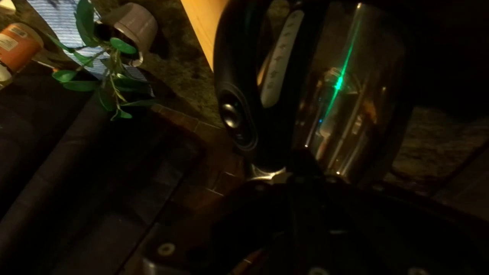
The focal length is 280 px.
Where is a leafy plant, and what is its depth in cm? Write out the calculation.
Position in the image: (117, 83)
Endpoints: (77, 90), (126, 43)
Size in pixels = sqrt((126 - 77)^2 + (90 - 43)^2) = 68 px
Actual size: about 10.0 cm
Distance = focal length * actual size / size in pixels = 280 * 10.0 / 68 = 41.2 cm
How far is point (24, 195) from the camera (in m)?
0.457
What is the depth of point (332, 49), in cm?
24.4
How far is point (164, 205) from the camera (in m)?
0.556
